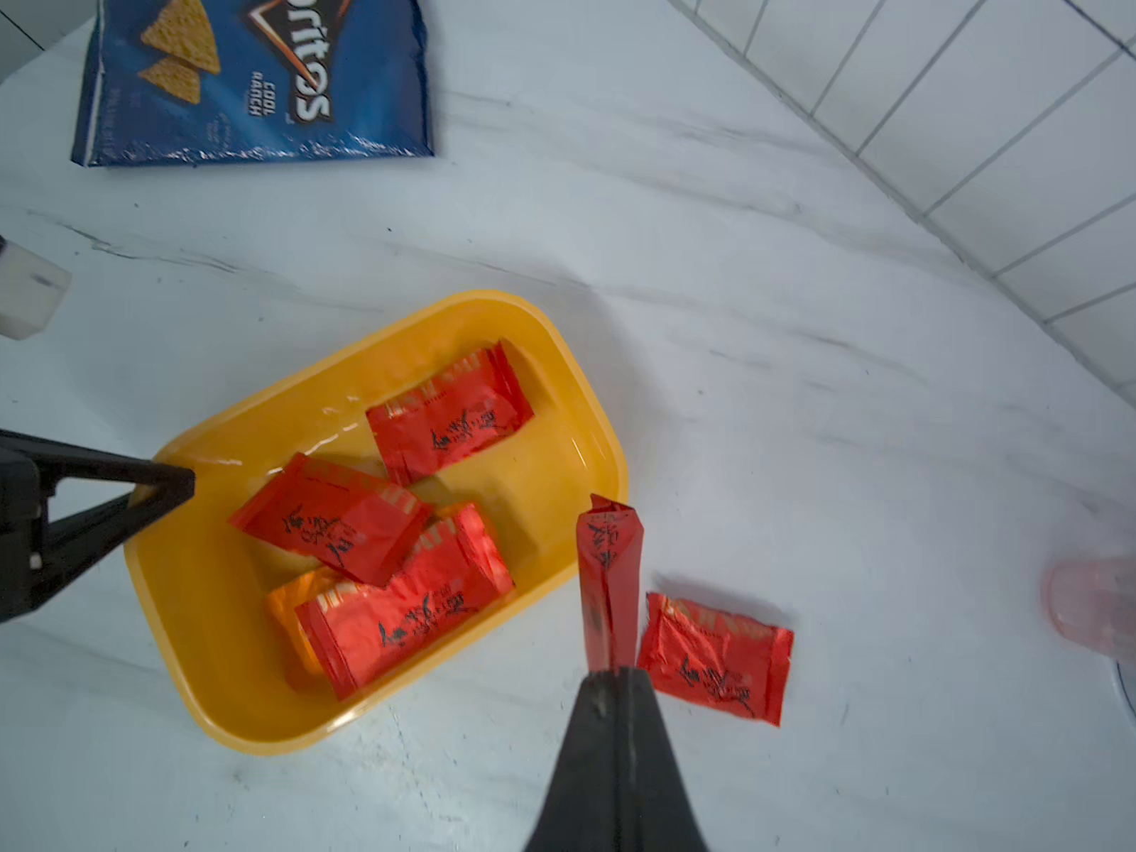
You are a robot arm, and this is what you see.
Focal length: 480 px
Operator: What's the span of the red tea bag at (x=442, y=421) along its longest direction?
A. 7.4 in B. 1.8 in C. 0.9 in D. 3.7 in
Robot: D.
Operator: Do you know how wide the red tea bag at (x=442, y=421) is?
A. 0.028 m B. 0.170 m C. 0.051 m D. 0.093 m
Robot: C.
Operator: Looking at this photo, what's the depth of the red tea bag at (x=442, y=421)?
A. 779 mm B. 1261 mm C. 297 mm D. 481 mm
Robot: C.
